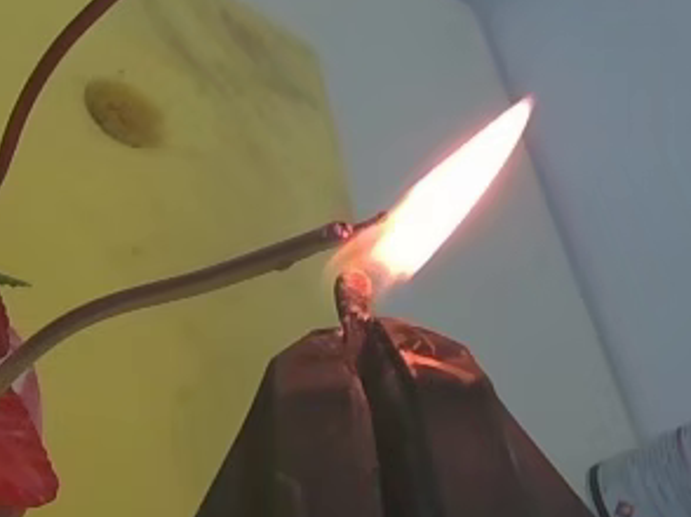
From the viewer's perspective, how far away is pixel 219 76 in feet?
1.627

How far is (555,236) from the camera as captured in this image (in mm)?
750

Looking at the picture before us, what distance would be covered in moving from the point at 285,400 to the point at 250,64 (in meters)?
0.470

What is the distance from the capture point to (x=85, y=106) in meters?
0.401

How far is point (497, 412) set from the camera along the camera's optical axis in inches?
3.04

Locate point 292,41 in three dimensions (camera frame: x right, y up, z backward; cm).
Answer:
(-3.5, 13.8, -58.2)

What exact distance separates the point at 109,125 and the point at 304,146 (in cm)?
14.4

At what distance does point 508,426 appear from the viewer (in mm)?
76

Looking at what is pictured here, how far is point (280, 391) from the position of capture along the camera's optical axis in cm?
7.8

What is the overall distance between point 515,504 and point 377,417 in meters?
0.016

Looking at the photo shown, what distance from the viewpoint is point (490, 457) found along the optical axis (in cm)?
7.2

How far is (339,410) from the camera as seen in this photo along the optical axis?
3.02 inches

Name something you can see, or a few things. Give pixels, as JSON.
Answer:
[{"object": "golden candle", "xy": [139, 297]}, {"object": "burning match", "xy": [351, 297]}]

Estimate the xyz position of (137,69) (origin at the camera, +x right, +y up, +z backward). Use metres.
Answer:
(-0.103, 0.093, -0.444)
